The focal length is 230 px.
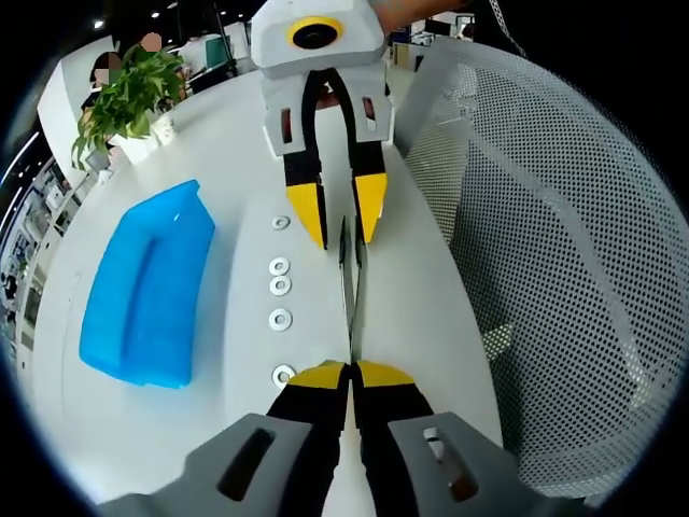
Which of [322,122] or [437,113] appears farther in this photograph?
[322,122]

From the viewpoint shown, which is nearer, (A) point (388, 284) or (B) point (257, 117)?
(A) point (388, 284)

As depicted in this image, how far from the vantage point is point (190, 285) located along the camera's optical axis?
14.3cm

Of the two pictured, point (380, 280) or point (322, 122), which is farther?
point (322, 122)

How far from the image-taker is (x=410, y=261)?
159mm

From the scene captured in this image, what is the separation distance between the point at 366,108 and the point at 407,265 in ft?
0.365

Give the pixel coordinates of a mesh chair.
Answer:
[539,214]

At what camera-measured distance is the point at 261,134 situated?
30.7 centimetres

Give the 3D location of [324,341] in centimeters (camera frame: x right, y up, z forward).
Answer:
(-1.5, -5.0, 13.2)

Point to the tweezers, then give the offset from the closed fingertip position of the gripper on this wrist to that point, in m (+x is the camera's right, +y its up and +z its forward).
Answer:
(351, 290), offset (-0.002, 0.038, 0.034)

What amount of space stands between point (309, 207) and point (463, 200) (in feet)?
0.522

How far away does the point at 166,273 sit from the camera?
0.380 ft

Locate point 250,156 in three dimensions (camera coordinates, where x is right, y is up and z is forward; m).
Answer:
(-0.134, 0.139, 0.266)

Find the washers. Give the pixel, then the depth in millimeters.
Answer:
(280, 318), 142 millimeters

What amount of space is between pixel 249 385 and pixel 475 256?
0.204 m

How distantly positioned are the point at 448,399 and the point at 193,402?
0.167 meters

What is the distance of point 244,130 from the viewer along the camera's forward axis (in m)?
0.329

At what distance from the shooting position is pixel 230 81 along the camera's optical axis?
0.970 m

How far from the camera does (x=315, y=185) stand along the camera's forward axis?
136 mm

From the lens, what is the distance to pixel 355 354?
0.413 ft
